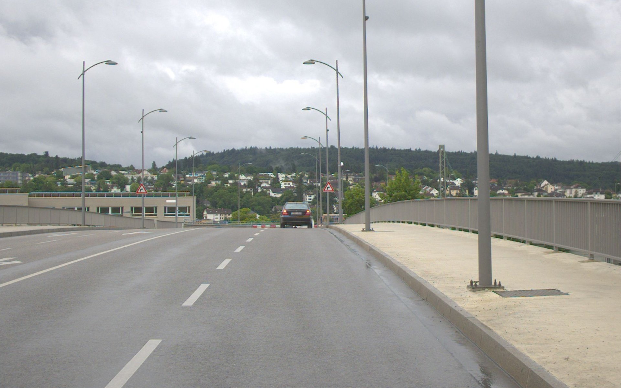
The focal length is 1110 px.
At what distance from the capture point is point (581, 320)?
364 inches

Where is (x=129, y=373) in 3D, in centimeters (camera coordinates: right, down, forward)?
(-118, 120, 732)

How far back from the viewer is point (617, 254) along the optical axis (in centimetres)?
1671

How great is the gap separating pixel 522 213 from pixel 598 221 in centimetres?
625

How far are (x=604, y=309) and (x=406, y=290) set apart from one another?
16.5ft

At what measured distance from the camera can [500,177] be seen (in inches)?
546

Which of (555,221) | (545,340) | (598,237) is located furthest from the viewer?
(555,221)

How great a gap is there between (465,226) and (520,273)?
1736 centimetres

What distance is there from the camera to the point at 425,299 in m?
13.2

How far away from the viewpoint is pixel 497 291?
1244cm

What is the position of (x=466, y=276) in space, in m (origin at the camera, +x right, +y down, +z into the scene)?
(2.13, 1.15, 14.86)

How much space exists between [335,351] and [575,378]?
7.57 ft

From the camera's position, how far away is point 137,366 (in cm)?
777

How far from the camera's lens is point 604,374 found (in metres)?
6.48

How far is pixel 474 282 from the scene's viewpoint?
13.8 meters

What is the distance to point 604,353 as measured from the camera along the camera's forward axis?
297 inches

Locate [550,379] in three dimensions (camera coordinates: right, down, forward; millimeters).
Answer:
(1603, 1246, 7333)

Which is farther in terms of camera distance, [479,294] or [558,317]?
[479,294]

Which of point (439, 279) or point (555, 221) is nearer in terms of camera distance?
point (439, 279)

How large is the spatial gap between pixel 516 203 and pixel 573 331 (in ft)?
53.9

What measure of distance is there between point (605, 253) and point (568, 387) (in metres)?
11.1

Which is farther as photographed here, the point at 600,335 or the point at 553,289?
the point at 553,289

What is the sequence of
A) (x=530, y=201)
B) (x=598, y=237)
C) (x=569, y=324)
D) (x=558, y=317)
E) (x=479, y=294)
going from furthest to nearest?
(x=530, y=201) > (x=598, y=237) > (x=479, y=294) > (x=558, y=317) > (x=569, y=324)
